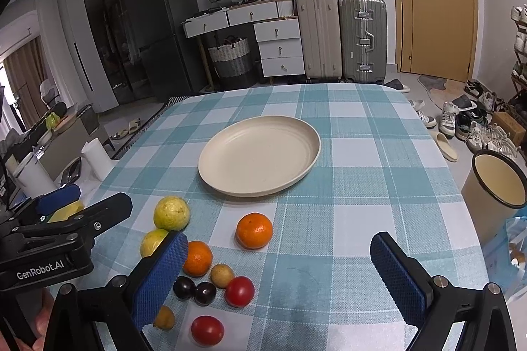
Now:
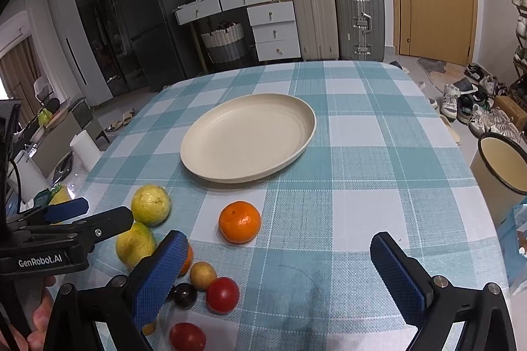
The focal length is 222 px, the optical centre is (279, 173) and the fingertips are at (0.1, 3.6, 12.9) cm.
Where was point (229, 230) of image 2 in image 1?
[246, 237]
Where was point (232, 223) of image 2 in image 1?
[249, 231]
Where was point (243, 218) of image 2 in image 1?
[258, 227]
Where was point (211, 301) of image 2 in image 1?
[230, 297]
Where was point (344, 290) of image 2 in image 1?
[343, 288]
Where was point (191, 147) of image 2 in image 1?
[208, 163]
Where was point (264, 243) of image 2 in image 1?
[275, 249]
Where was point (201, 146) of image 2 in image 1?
[217, 162]
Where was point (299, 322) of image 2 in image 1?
[304, 315]
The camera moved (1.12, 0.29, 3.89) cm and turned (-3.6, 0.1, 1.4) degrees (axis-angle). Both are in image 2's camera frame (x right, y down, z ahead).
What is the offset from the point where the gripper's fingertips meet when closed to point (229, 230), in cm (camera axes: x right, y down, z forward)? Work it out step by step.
Match in image 1: (246, 237)
Lens distortion: small
With the camera's turn undone = (246, 237) rotated by (3.6, -0.1, -1.4) degrees = (248, 223)
Parallax in x = 248 - 229 = 19 px
Pixels from centre = 248 - 279 = -31 px
Depth = (focal length · move right - pixels from centre · move ahead) / parallax = (222 · 1.12 - (-31) · 3.89) / 19 = (248.64 - (-120.59)) / 19 = 369.23 / 19 = 19.4 cm
Right of the camera ≈ -4.6 cm
Down from the camera ≈ 5.2 cm
From the fingertips = (right, down, depth) - fingertips = (-4.6, 5.2, 19.4) - (0.1, 3.6, 12.9) = (-4.7, 1.6, 6.5) cm
Between the fingers? no
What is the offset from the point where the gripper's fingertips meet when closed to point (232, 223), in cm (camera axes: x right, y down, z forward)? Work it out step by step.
Match in image 1: (249, 231)
Lens distortion: small
With the camera's turn undone = (249, 231) rotated by (3.6, -0.1, -1.4) degrees = (250, 217)
Parallax in x = 250 - 232 = 18 px
Pixels from centre = 250 - 279 = -29 px
Depth = (focal length · move right - pixels from centre · move ahead) / parallax = (222 · 1.12 - (-29) · 3.89) / 18 = (248.64 - (-112.81)) / 18 = 361.45 / 18 = 20.1 cm
Right of the camera ≈ -4.4 cm
Down from the camera ≈ 4.7 cm
From the fingertips = (right, down, depth) - fingertips = (-4.4, 4.7, 20.1) - (0.1, 3.6, 12.9) = (-4.5, 1.1, 7.2) cm
Between the fingers? no
